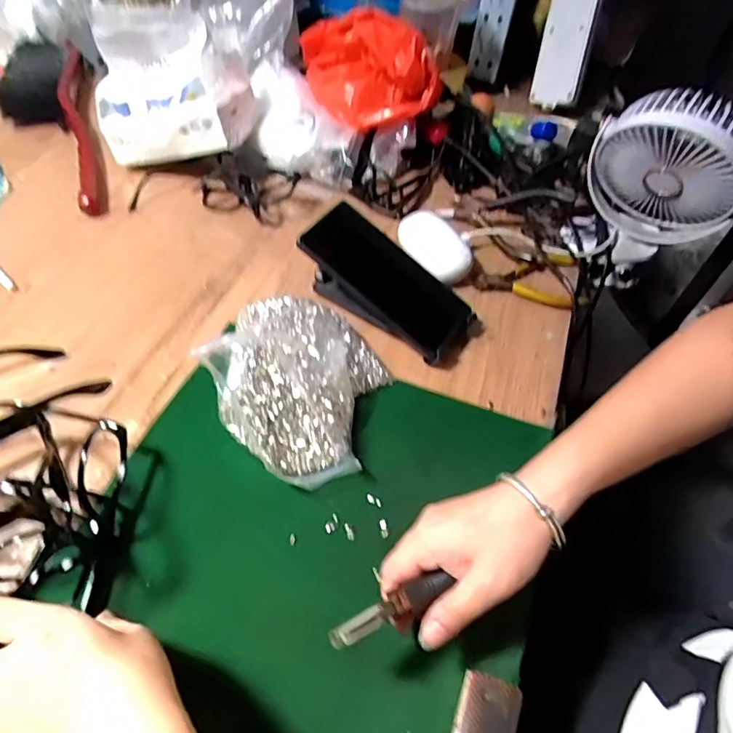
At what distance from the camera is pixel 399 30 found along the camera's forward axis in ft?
1.859

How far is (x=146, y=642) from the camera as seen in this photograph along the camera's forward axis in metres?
0.263

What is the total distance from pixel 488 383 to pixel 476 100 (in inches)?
18.29

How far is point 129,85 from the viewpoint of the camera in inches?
22.98

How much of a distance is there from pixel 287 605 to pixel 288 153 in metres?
0.497

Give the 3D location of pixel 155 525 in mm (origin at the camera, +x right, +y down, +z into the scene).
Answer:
(-151, 114, 375)

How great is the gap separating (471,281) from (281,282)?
0.200 metres

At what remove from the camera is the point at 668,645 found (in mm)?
379

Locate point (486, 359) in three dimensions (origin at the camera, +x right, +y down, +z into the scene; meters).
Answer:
(0.113, -0.006, 0.489)

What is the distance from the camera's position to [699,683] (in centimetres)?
35.1

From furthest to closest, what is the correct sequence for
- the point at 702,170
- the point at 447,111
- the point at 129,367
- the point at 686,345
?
the point at 447,111, the point at 702,170, the point at 129,367, the point at 686,345

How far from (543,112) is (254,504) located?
771mm

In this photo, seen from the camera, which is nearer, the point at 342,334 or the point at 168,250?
the point at 342,334

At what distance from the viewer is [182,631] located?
1.096 ft

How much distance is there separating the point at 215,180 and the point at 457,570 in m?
0.514

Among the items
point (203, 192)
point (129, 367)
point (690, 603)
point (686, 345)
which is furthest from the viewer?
point (690, 603)

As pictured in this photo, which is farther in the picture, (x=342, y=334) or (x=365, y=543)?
(x=342, y=334)

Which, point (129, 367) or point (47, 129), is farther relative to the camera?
point (47, 129)

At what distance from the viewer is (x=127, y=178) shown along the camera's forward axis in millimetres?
649

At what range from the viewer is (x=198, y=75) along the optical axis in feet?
1.802

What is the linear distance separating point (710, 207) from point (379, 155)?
0.380 meters

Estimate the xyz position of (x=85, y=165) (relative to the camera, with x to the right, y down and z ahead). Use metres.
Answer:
(-0.333, -0.239, 0.619)

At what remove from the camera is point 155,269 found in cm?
53.6
